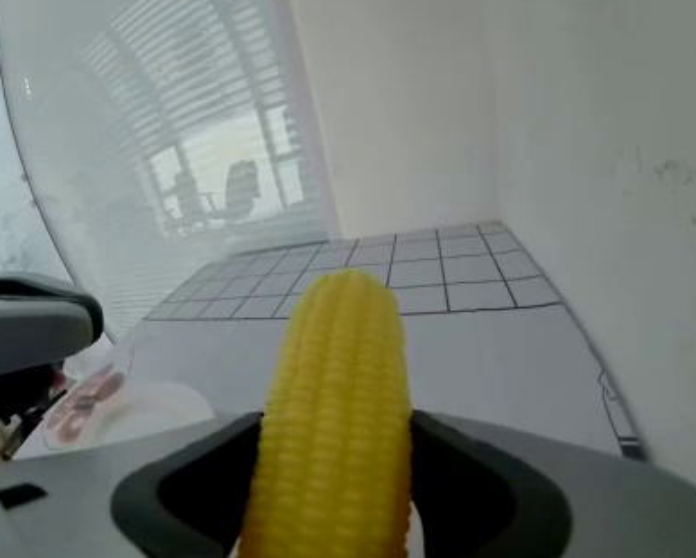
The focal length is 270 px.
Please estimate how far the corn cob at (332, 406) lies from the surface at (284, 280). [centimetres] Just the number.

33.5

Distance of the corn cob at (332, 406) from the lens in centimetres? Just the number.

7.4

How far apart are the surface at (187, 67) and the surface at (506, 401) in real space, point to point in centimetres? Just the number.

67.1

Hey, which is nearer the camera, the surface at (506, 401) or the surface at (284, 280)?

surface at (506, 401)

